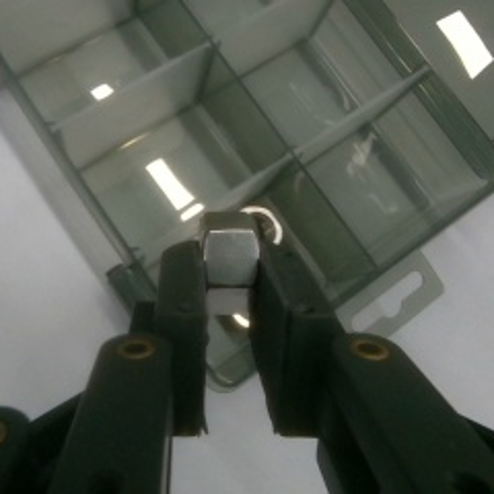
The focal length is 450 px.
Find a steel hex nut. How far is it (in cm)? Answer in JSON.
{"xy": [229, 241], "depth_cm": 9.2}
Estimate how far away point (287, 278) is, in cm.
8.6
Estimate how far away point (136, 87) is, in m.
0.147
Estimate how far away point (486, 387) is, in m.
0.184
